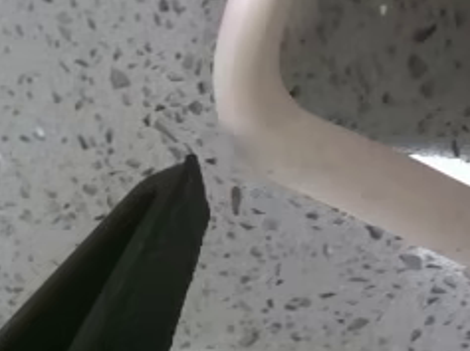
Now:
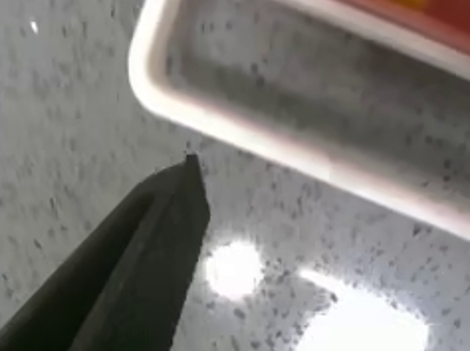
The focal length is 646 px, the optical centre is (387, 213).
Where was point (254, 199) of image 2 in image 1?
out of view
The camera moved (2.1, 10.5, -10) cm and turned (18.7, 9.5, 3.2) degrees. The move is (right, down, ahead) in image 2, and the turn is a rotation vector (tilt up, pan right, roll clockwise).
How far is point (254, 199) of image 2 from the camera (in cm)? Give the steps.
In image 1: out of view, so can't triangulate
Depth by eye ≈ 25.0 cm
